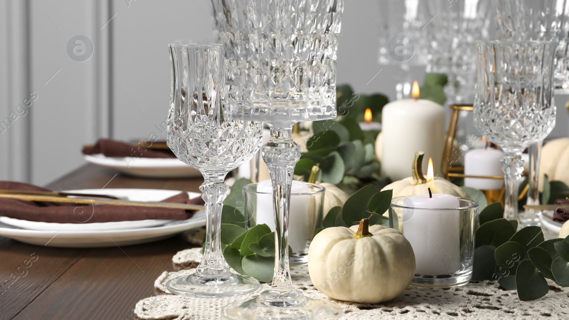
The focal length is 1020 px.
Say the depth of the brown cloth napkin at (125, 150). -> The camera is 116.3 cm from the brown cloth napkin at (125, 150).
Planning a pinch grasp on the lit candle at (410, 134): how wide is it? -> The lit candle at (410, 134): about 6.4 cm.
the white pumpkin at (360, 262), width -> The white pumpkin at (360, 262): about 7.5 cm.
